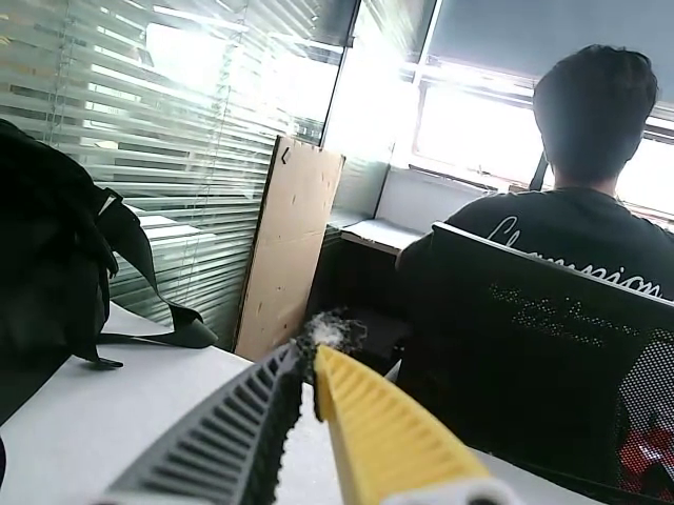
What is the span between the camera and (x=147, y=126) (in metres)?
0.70

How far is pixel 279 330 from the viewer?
1.39 meters

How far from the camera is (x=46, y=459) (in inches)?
13.06

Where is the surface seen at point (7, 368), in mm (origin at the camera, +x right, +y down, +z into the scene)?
(-258, 90, 372)

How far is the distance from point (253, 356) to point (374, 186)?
3.387ft

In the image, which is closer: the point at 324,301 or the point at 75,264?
the point at 75,264

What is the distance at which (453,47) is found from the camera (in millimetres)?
2041

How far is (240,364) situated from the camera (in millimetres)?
532

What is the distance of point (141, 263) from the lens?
526 millimetres

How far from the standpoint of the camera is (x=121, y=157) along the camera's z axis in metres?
0.67

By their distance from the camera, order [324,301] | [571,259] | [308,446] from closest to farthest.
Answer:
[308,446] < [571,259] < [324,301]

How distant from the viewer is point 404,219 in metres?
2.20

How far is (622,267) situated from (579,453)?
1.050 feet

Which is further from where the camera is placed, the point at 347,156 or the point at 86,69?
the point at 347,156

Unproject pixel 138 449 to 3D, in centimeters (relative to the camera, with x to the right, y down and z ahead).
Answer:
(-15.3, 15.0, 36.6)

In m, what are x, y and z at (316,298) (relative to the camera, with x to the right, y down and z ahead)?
(-0.074, 0.157, 1.671)

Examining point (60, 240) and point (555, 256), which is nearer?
point (60, 240)

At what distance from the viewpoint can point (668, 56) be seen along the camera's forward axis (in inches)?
71.38

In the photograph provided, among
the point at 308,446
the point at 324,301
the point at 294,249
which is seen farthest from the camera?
the point at 324,301

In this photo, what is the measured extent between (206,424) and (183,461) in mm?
11

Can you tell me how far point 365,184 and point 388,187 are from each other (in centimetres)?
34.9

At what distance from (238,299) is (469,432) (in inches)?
25.13

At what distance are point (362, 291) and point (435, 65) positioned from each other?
103.5cm
